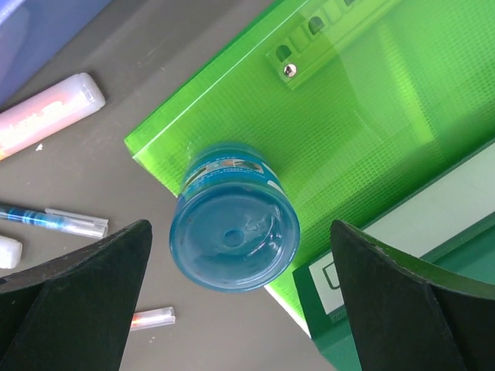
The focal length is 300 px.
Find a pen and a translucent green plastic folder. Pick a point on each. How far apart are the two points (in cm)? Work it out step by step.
Pen: pixel (59, 220), depth ≈ 21.6 cm
Translucent green plastic folder: pixel (361, 97), depth ≈ 19.6 cm
Offset across the image ≈ 22.5 cm
Depth offset = 21.6 - 19.6 = 2.0 cm
Straight-line distance = sqrt(offset across the image^2 + depth offset^2) = sqrt(22.5^2 + 2.0^2) = 22.6 cm
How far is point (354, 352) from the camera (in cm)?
16.9
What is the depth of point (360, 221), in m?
0.229
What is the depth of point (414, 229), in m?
0.183
